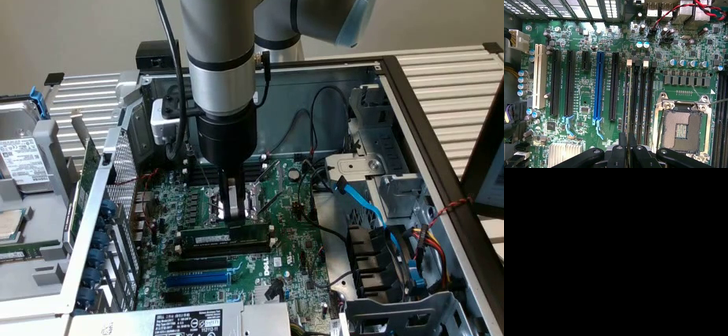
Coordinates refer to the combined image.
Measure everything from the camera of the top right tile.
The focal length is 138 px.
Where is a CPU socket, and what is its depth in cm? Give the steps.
Location: (680, 129)
Opposite edges: (653, 124), (710, 128)
Apparent size = sqrt((710 - 653)**2 + (128 - 124)**2) = 57 px
Physical size ~ 7.8 cm
Depth = focal length * physical size / apparent size = 138 * 7.8 / 57 = 18.9 cm
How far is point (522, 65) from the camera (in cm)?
19.5
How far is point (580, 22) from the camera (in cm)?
19.1
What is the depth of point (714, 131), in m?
0.19
